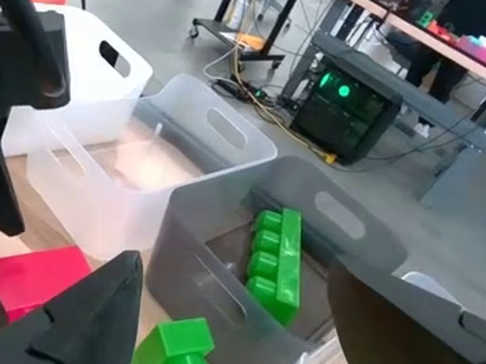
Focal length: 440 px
sideways offset of the grey bin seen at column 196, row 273 from fingertips: 1.0 centimeters left
the grey bin distance along gripper axis: 15.9 centimeters
vertical end effector jog to the grey bin in wrist frame: 9.5 centimeters down
